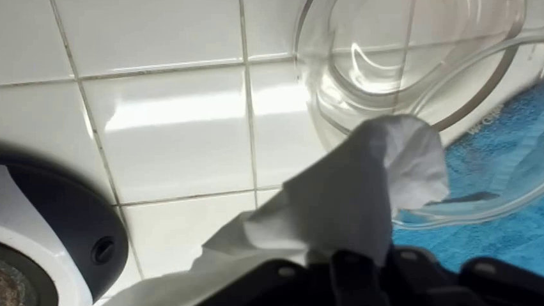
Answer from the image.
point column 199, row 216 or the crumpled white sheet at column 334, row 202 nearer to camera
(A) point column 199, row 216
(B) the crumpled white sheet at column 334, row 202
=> (B)
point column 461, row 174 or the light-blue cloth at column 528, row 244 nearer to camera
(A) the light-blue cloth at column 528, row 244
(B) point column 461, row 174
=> (B)
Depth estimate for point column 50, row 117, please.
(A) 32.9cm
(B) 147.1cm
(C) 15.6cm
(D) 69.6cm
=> (A)
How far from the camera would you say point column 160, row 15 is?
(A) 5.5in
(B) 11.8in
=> (B)
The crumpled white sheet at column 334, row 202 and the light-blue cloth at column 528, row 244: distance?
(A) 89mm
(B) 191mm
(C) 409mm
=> (C)
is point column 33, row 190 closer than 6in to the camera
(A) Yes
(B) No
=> (B)
